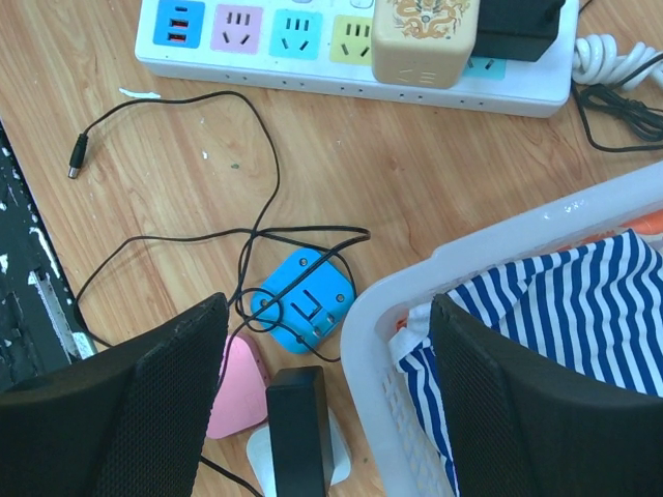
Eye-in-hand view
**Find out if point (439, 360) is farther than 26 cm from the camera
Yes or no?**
No.

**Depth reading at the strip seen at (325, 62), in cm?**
30.3

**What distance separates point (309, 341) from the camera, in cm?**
31.2

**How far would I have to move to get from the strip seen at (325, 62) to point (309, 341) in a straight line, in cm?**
19.2

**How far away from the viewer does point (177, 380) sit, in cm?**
10.3

